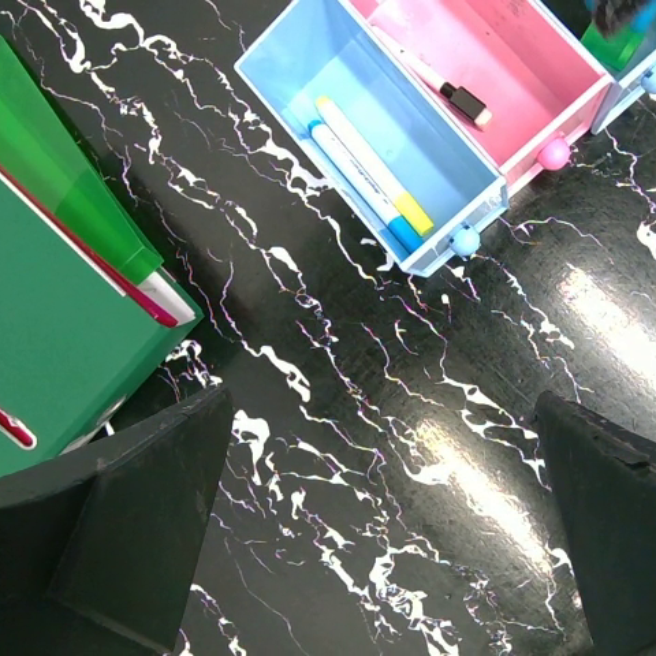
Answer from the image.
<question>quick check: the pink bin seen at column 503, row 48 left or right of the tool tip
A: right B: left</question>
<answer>A</answer>
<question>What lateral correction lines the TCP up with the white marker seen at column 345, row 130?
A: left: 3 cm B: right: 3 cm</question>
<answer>A</answer>
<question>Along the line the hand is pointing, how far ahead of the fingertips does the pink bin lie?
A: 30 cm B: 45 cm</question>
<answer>A</answer>
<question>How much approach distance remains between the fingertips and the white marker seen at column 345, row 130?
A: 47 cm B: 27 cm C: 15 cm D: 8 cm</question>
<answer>B</answer>
